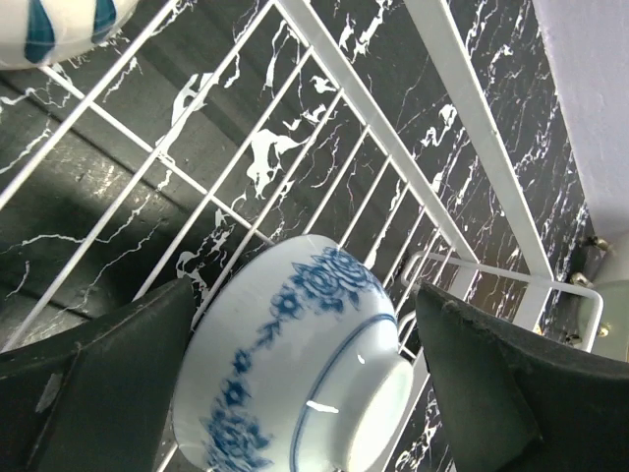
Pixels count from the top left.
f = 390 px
Please report the distance between the lens and point (622, 222). A rough figure will do. 70 centimetres
Point (438, 301) is further than point (39, 24) by how much? A rough figure will do. 3 centimetres
camera to point (314, 109) longer than camera to point (409, 448)? (Y/N) N
Given 30 centimetres, is point (287, 451) nearer the camera than that? (Y/N) Y
Distance of point (567, 424) from the lens? A rough figure will do. 6 centimetres
Judging from the image, how far is point (567, 424) from point (622, 222)? A rough figure will do. 83 centimetres
